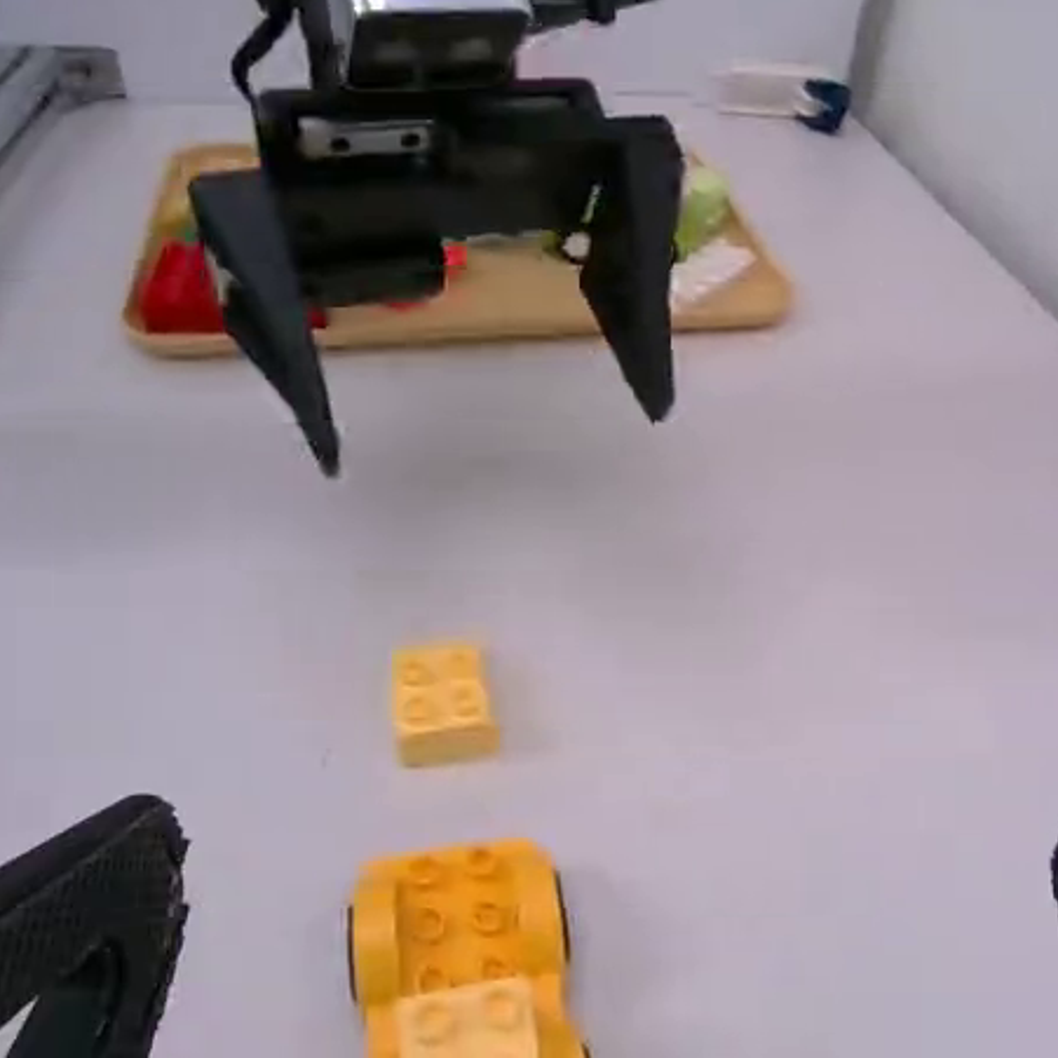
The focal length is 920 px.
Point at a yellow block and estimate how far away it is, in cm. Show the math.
Pixel: (442, 707)
Edge pixels: (434, 647), (451, 760)
Apparent size = √((451 - 434)² + (760 - 647)²) = 114 px
Actual size ≈ 3.9 cm
Distance = focal length · actual size / apparent size = 920 · 3.9 / 114 = 31.5 cm
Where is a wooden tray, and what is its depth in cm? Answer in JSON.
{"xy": [514, 289], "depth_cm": 55.3}
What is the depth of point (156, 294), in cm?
48.2
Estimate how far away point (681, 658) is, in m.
0.357
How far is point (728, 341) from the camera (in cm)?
53.4
